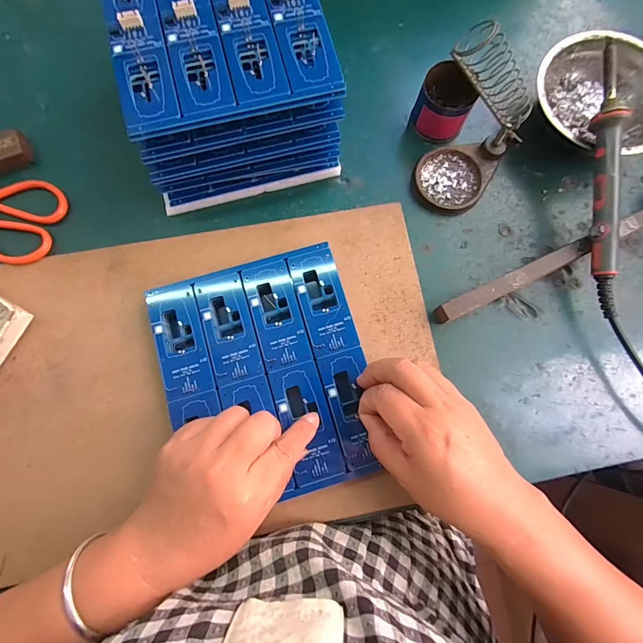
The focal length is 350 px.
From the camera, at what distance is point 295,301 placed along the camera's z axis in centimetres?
29.4

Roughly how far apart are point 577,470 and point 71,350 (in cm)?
44.3

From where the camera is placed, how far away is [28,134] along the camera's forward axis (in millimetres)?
343

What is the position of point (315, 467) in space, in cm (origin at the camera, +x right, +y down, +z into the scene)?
(-0.4, 11.3, 26.9)

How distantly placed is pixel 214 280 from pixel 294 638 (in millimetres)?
241

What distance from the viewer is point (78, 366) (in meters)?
0.300

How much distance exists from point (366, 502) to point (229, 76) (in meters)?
0.347

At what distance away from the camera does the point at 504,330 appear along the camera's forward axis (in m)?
0.313

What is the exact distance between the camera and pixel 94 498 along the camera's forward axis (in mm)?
286

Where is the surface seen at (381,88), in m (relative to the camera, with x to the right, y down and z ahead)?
(0.062, -0.242, 0.360)

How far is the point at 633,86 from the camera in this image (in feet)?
1.104

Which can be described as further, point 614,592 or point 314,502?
point 314,502

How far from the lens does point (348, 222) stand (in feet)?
1.081

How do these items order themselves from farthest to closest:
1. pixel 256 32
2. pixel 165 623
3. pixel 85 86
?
pixel 85 86, pixel 256 32, pixel 165 623

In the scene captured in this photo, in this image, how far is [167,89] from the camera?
0.833 feet

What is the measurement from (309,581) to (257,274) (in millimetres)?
223

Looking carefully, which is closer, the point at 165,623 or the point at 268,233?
the point at 165,623

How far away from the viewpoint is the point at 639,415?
0.303 metres

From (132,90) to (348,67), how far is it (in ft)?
0.728

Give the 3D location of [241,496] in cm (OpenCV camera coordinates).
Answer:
(-4.7, 10.4, 20.5)

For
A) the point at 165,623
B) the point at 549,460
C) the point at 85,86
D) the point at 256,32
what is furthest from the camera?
the point at 85,86

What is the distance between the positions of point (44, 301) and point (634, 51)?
23.35 inches

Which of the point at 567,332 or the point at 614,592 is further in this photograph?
the point at 567,332
